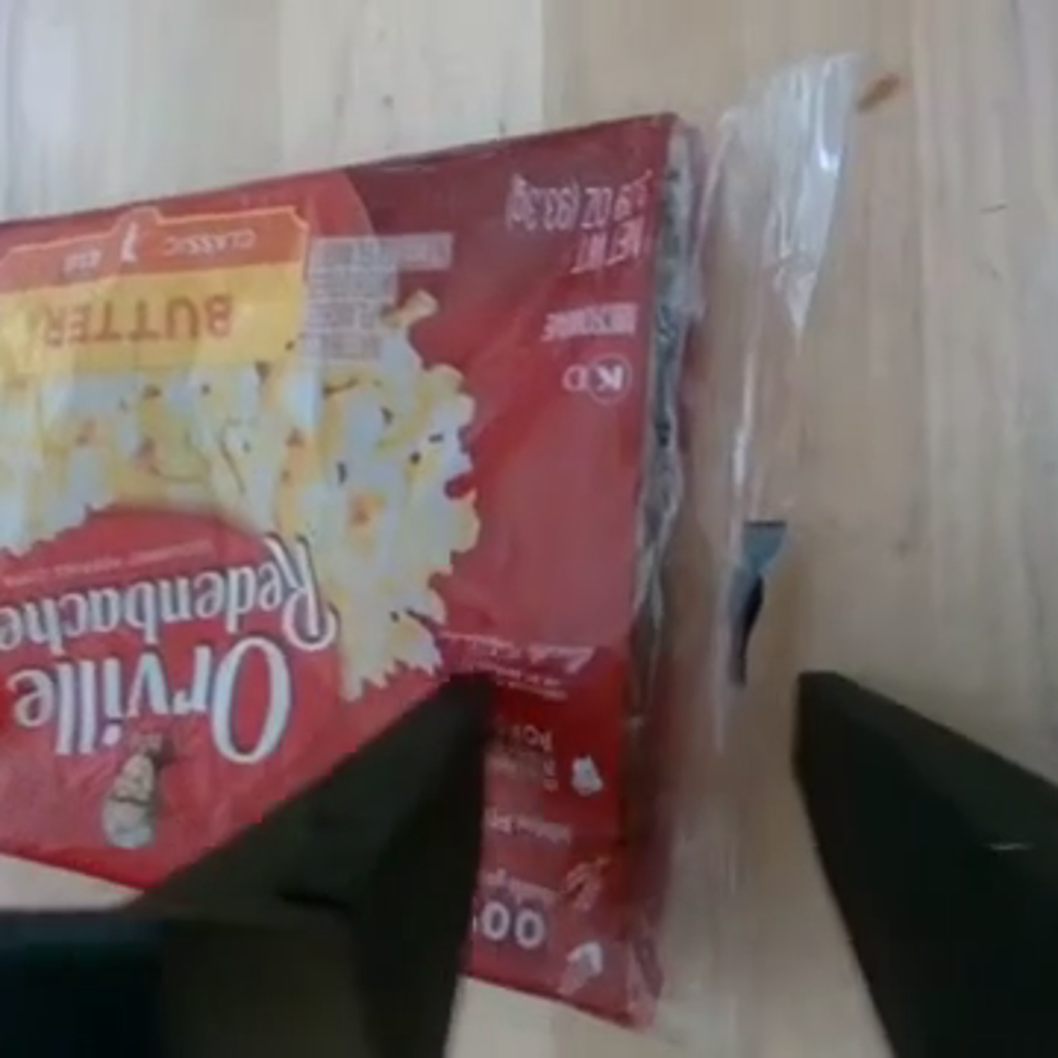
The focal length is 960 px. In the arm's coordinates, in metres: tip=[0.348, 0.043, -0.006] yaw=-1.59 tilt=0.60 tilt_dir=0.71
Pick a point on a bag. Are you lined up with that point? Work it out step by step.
Bag: pixel (271, 412)
Where the gripper would land, going straight down: (639, 706)
Error right in the picture ≈ -0.041 m
Error up in the picture ≈ 0.035 m
Picture right, in the arm's axes = (cos(yaw), sin(yaw)) = (cos(-1.59), sin(-1.59)) = (-0.019, -1.000)
Picture up, in the arm's axes = (-sin(yaw), cos(yaw)) = (1.000, -0.019)
Move = error right × picture right + error up × picture up = -0.041 × (-0.019, -1.000) + 0.035 × (1.000, -0.019) = (0.036, 0.040) m
Goal = tip + move = (0.348, 0.043) + (0.036, 0.040) = (0.384, 0.083) m
Distance to move = √(0.036² + 0.040²) = 0.054 m
Lined up (within 0.02 m)? 0.054 ≥ 0.02, so no
